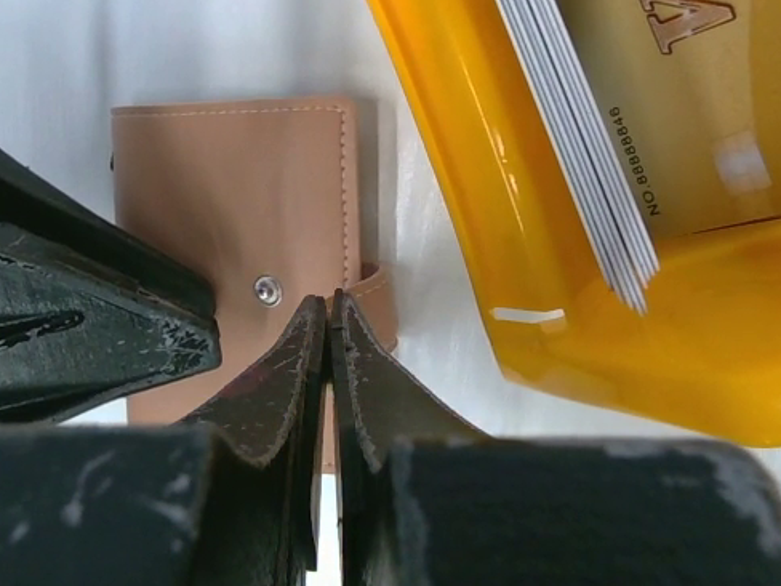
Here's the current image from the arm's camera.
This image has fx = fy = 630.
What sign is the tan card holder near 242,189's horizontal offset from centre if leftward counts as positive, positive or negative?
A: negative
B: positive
B
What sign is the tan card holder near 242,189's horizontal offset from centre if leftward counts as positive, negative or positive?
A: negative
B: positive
B
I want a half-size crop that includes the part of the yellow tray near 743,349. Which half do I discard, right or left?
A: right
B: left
B
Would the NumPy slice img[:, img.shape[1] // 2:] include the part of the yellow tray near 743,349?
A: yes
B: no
A
